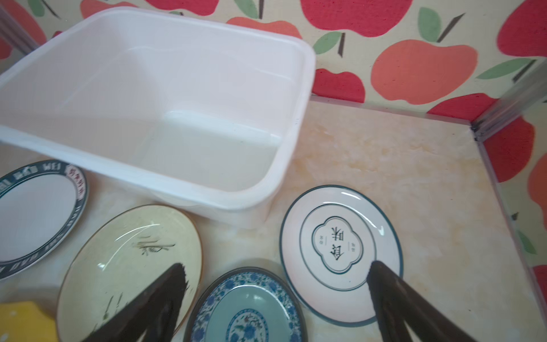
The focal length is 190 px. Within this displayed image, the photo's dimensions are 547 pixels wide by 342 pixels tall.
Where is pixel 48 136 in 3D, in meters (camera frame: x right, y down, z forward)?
(-0.300, -0.037, 0.254)

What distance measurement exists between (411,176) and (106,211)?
1.827ft

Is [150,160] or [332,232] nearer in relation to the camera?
[332,232]

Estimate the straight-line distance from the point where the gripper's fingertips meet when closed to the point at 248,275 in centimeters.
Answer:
20.4

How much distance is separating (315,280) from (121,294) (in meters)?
0.27

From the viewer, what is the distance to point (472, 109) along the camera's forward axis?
41.7cm

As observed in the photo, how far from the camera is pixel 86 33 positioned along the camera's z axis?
0.906 feet

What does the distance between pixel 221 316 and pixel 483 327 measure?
0.36 metres

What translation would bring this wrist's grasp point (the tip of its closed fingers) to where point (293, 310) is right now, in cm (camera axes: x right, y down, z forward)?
(2.5, 12.8, 16.0)

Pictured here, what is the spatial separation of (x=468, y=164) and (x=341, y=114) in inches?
10.73

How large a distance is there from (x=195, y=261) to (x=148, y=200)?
13.9cm

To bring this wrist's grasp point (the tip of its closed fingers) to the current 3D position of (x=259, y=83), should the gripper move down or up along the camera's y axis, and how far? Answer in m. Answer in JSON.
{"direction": "up", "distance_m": 0.185}

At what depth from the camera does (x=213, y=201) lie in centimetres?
15.4

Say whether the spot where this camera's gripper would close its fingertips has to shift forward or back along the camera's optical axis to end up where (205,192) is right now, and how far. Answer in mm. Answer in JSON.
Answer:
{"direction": "forward", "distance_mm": 61}

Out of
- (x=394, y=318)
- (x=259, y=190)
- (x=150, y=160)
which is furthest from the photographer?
(x=150, y=160)

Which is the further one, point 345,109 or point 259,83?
point 345,109

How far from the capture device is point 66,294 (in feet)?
0.81

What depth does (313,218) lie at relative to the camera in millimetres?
330

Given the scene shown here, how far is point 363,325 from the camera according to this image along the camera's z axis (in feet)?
0.83

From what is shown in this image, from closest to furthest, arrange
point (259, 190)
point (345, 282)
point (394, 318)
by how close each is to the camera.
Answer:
point (394, 318) < point (259, 190) < point (345, 282)

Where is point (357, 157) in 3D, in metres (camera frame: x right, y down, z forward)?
(0.173, -0.017, 0.395)

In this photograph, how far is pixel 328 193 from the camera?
1.148 ft

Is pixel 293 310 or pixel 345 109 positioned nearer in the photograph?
pixel 293 310

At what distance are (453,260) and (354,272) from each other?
6.41 inches

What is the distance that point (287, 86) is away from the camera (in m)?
0.32

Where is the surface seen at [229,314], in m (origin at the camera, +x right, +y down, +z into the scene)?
(-0.060, 0.185, 0.255)

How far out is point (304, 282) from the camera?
280mm
